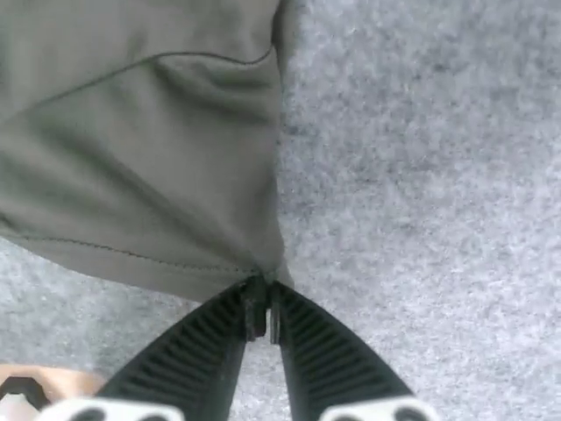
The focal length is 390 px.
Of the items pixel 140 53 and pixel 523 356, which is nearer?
pixel 140 53

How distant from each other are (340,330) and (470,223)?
3.44 inches

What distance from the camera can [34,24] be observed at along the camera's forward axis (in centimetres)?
12.4

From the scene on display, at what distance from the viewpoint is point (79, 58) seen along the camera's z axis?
12.8 centimetres

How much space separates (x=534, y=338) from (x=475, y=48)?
134 mm

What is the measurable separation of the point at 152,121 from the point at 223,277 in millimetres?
65

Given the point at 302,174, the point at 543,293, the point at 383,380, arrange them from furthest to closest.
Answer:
the point at 543,293
the point at 302,174
the point at 383,380

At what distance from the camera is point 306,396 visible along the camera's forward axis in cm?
8.4

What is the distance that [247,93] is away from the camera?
13.1 cm

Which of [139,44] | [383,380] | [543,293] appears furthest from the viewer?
[543,293]

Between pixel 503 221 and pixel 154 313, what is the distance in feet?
0.508

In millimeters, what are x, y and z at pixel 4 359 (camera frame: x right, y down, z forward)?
(-143, 75, 198)

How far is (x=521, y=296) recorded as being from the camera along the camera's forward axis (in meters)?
0.173

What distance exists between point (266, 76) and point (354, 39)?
3.2 cm

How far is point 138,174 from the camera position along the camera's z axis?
0.465 ft

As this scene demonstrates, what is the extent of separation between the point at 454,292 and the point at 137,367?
13.7 cm

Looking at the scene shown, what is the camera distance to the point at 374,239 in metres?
0.163

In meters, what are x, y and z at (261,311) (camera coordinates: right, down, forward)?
(-0.009, 0.031, 0.122)

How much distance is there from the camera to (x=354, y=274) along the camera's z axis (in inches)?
6.70

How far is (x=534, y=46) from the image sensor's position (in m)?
0.132

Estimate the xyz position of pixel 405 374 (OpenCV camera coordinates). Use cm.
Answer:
(5.6, 7.9, 19.3)

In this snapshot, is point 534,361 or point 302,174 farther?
point 534,361
